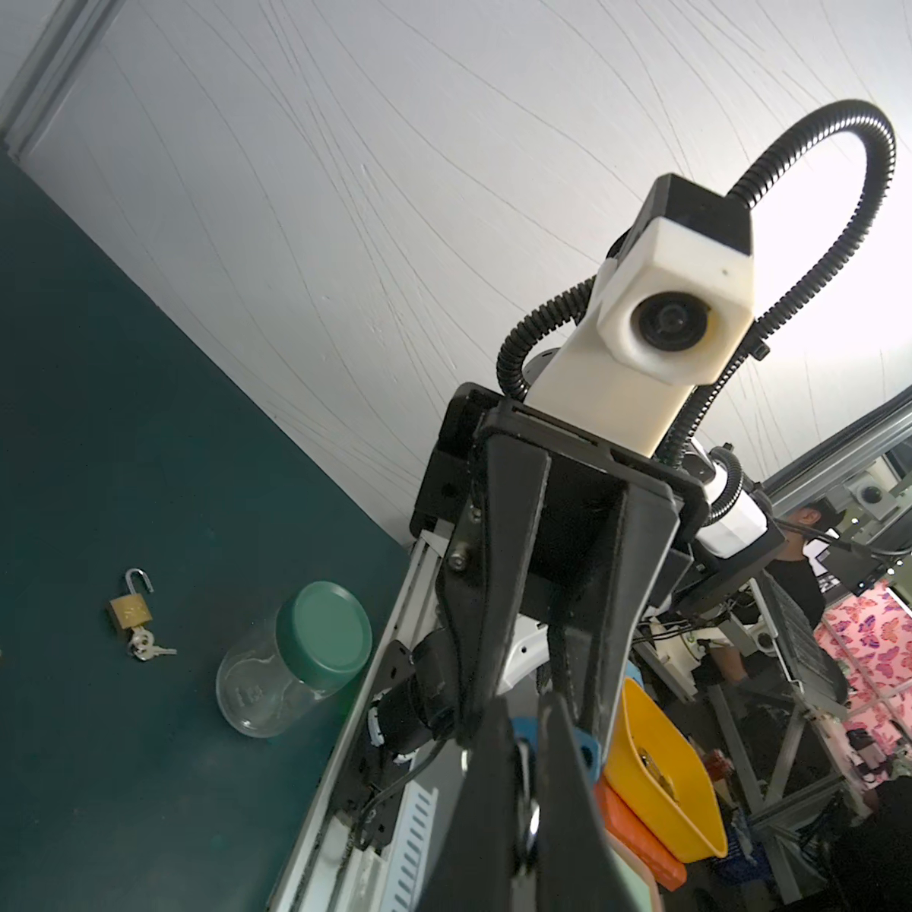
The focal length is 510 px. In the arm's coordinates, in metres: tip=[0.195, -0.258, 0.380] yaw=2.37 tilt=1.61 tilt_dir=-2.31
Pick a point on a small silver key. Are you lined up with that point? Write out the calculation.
Small silver key: at (143, 641)
Where the gripper would land, going straight down: left of the image
Offset right in the image ≈ -0.028 m, after correcting for the viewing angle (in raw pixels, the point is right of the landing spot)
Offset up in the image ≈ 0.254 m
Image right, in the arm's axes = (cos(yaw), sin(yaw)) = (cos(2.37), sin(2.37)) = (-0.717, 0.697)
Image up, in the arm's axes = (-sin(yaw), cos(yaw)) = (-0.697, -0.717)
Move = offset right × image right + offset up × image up = -0.028 × (-0.717, 0.697) + 0.254 × (-0.697, -0.717) = (-0.157, -0.202) m
Goal = tip + move = (0.195, -0.258) + (-0.157, -0.202) = (0.038, -0.460) m
Distance to move = √((-0.157)² + (-0.202)²) = 0.256 m
Lined up (within 0.02 m)? 0.256 ≥ 0.02, so no
